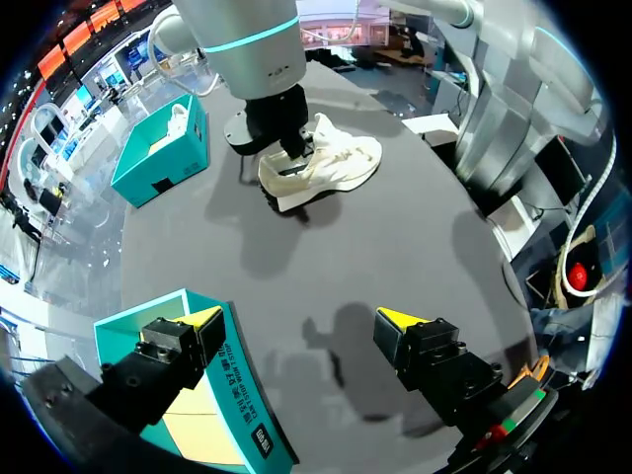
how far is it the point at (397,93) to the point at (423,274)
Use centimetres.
About 259.8 centimetres
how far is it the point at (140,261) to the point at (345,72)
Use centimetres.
About 321.7 centimetres
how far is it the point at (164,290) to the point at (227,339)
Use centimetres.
About 22.9 centimetres
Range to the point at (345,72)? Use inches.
About 90.6 inches
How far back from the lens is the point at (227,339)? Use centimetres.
About 29.9 centimetres
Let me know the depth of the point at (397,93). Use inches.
About 77.6 inches
